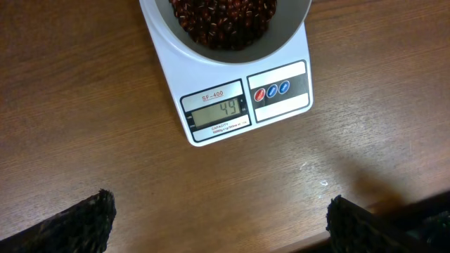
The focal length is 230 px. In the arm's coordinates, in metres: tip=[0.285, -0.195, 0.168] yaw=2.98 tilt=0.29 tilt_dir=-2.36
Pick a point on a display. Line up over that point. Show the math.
Display: at (221, 111)
Spot straight below the gripper: (199, 125)
Error right in the picture ≈ 0.024 m
Error up in the picture ≈ 0.015 m
Picture right, in the arm's axes = (cos(yaw), sin(yaw)) = (cos(2.98), sin(2.98)) = (-0.987, 0.161)
Picture up, in the arm's axes = (-sin(yaw), cos(yaw)) = (-0.161, -0.987)
Move = error right × picture right + error up × picture up = 0.024 × (-0.987, 0.161) + 0.015 × (-0.161, -0.987) = (-0.026, -0.011) m
Goal = tip + move = (0.285, -0.195) + (-0.026, -0.011) = (0.259, -0.206) m
Distance to move = √((-0.026)² + (-0.011)²) = 0.028 m
Lined up before moving (within 0.02 m)? 0.028 ≥ 0.02, so no
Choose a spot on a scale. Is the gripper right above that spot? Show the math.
Scale: at (240, 90)
Spot straight below the gripper: (199, 125)
Error right in the picture ≈ 0.044 m
Error up in the picture ≈ 0.037 m
Picture right, in the arm's axes = (cos(yaw), sin(yaw)) = (cos(2.98), sin(2.98)) = (-0.987, 0.161)
Picture up, in the arm's axes = (-sin(yaw), cos(yaw)) = (-0.161, -0.987)
Move = error right × picture right + error up × picture up = 0.044 × (-0.987, 0.161) + 0.037 × (-0.161, -0.987) = (-0.049, -0.029) m
Goal = tip + move = (0.285, -0.195) + (-0.049, -0.029) = (0.236, -0.224) m
Distance to move = √((-0.049)² + (-0.029)²) = 0.057 m
Lined up (within 0.02 m)? 0.057 ≥ 0.02, so no
